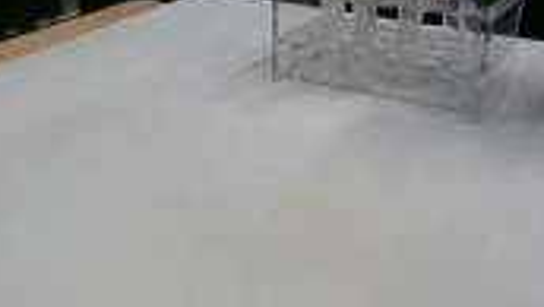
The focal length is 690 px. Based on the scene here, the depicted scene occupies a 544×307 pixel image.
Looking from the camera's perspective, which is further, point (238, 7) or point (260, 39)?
point (238, 7)

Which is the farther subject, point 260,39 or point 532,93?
point 260,39

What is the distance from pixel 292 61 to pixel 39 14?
2.411m

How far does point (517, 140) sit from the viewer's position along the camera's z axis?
16.81 inches

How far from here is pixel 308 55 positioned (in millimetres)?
526

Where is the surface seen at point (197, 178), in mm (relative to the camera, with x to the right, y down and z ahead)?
(-42, 14, 380)

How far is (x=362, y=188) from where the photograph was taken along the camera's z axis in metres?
0.372

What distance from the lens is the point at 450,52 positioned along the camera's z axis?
1.576 feet

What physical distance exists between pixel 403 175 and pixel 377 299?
0.369 ft

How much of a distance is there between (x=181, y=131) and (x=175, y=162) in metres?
0.044

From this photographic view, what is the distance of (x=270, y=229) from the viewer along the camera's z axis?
0.335m

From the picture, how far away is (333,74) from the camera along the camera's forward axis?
19.98 inches

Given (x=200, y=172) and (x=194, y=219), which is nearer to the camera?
(x=194, y=219)

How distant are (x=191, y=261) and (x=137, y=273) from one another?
0.082 feet

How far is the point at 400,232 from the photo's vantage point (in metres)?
0.334

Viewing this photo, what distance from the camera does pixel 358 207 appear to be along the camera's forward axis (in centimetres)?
35.4

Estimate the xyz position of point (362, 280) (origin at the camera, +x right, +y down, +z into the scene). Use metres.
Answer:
(0.039, 0.055, 0.299)

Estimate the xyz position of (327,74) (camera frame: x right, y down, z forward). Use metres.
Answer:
(0.040, -0.057, 0.509)

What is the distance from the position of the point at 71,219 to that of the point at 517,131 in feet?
0.909

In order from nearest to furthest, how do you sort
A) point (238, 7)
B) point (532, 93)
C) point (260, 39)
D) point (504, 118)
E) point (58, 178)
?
1. point (58, 178)
2. point (504, 118)
3. point (532, 93)
4. point (260, 39)
5. point (238, 7)

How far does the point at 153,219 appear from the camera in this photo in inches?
13.44

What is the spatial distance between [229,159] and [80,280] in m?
0.131

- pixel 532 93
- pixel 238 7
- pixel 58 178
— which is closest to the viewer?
pixel 58 178
